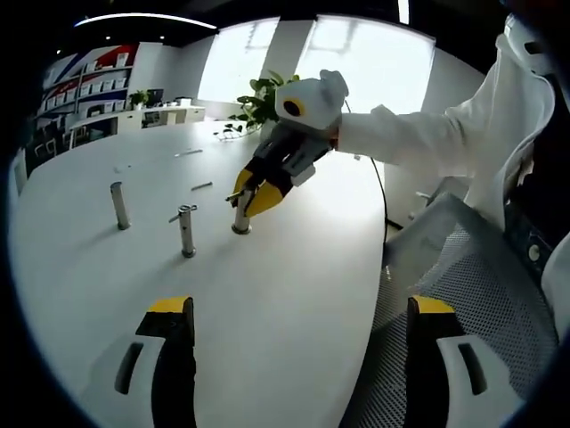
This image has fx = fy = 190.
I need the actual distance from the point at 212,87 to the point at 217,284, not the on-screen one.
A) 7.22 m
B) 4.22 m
B
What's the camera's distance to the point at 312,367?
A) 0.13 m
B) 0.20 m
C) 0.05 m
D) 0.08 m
A
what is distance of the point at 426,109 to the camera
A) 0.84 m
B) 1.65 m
B
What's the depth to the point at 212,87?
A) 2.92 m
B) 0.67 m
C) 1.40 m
A
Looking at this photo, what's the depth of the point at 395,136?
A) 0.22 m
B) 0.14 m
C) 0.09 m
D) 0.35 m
A
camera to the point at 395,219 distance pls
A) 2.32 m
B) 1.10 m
A
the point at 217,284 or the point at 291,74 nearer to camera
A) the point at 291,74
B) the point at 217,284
B
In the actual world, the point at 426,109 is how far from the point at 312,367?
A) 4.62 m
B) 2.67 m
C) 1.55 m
B
